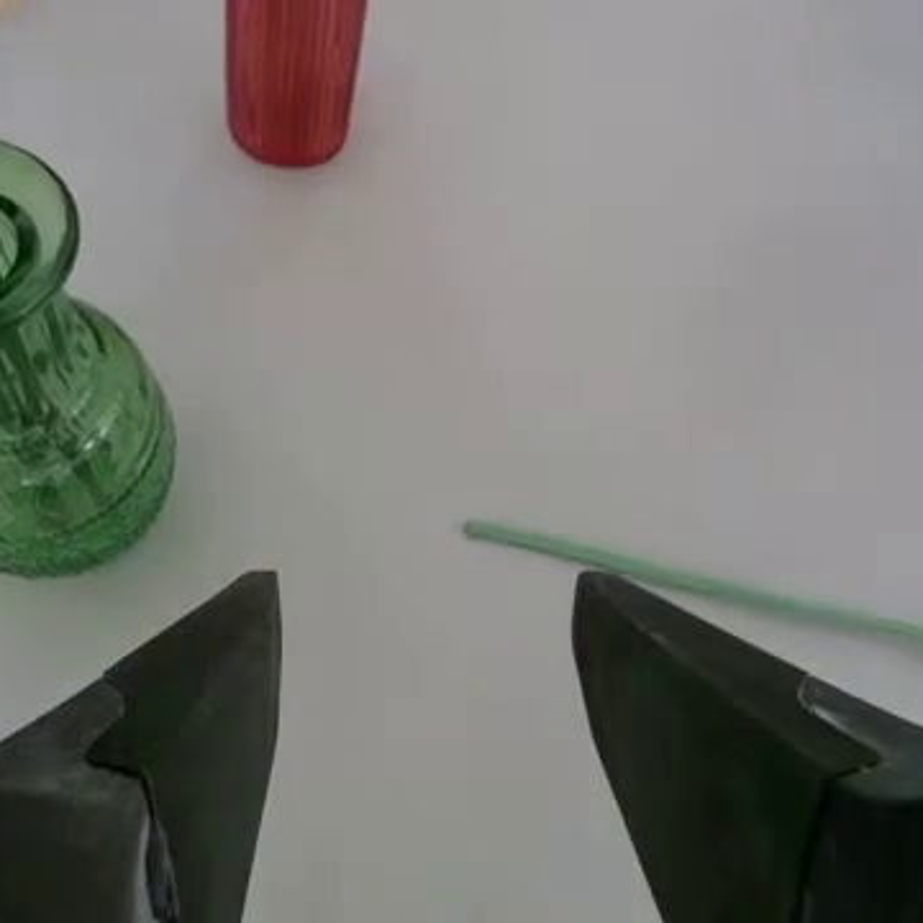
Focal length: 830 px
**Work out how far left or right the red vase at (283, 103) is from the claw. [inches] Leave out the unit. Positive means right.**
-1.5

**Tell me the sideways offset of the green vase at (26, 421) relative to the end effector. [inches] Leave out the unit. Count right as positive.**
-3.3

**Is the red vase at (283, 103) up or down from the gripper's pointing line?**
up

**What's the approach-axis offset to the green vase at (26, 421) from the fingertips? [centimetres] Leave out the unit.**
8.2

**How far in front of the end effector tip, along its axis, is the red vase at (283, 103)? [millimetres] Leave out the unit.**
246

